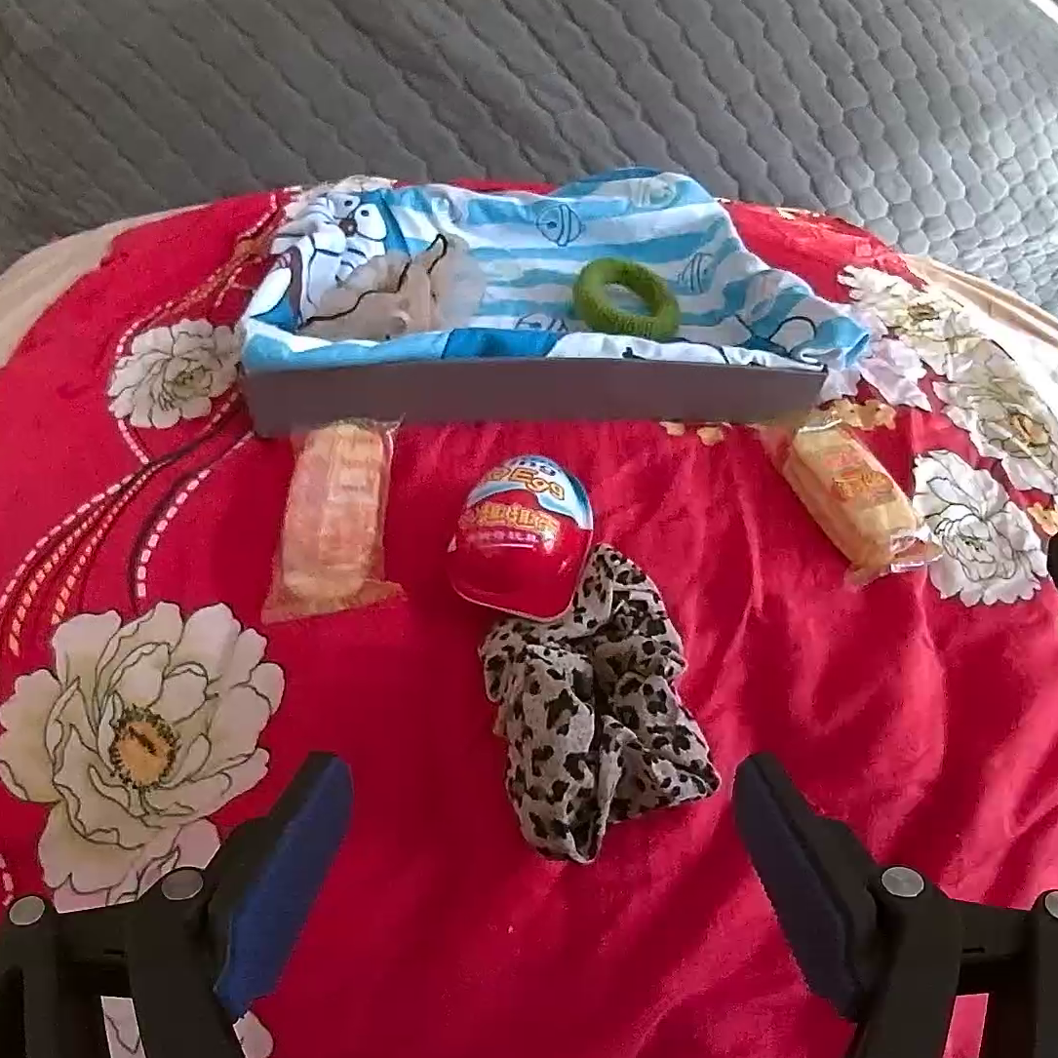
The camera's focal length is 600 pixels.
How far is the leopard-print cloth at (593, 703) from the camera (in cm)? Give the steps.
Real size ≈ 5.4 cm
Edges: (497, 730), (676, 681)
Size in the image = sqrt((676 - 497)^2 + (730 - 681)^2) = 186 px
Depth = focal length * real size / size in the image = 600 * 5.4 / 186 = 17.4 cm
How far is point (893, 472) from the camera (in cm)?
27.6
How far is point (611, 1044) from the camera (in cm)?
13.6
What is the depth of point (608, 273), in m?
0.34
